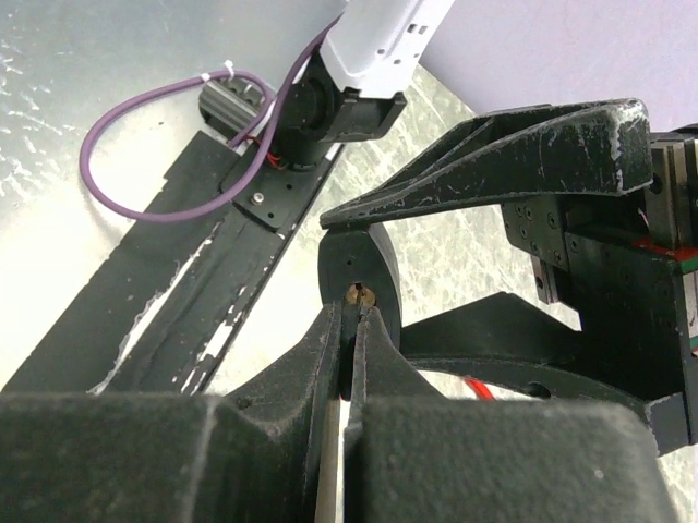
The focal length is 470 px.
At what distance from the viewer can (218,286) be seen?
0.431 metres

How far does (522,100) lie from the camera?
0.684m

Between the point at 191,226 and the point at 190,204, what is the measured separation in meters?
0.022

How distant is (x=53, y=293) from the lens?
0.365 m

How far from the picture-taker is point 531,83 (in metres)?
0.657

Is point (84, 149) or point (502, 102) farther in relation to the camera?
point (502, 102)

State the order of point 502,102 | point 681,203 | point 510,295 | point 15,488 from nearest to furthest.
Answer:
1. point 15,488
2. point 681,203
3. point 510,295
4. point 502,102

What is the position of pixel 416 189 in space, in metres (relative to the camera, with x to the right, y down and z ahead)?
(0.023, -0.025, 0.164)

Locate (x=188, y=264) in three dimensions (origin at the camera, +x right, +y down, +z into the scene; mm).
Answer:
(-140, 2, 420)

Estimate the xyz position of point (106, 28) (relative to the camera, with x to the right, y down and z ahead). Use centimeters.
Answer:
(-22.9, -22.0, 45.1)

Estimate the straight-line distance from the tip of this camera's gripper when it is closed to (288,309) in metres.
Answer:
0.315

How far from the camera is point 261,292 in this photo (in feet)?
1.476

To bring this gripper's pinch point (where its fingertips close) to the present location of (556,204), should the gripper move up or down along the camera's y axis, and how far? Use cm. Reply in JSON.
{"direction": "up", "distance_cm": 3.8}

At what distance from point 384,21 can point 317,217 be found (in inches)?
8.74

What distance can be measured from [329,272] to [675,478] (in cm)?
75.2

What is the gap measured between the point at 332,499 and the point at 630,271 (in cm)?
10.8

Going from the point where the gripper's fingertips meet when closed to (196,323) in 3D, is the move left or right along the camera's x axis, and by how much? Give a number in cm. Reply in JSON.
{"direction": "left", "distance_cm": 13.1}

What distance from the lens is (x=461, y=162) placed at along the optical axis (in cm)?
15.0

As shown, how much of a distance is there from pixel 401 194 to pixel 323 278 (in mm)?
45

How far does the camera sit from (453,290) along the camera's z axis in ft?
1.859

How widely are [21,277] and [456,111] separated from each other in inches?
22.07

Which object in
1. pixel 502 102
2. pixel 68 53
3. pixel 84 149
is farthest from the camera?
pixel 502 102

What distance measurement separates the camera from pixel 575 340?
16.8cm

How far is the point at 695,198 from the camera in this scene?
11.9 cm

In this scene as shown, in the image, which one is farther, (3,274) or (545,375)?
(3,274)

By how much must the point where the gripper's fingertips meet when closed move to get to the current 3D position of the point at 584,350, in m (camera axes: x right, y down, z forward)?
(0.082, 0.013, 0.013)

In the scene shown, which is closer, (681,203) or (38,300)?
(681,203)
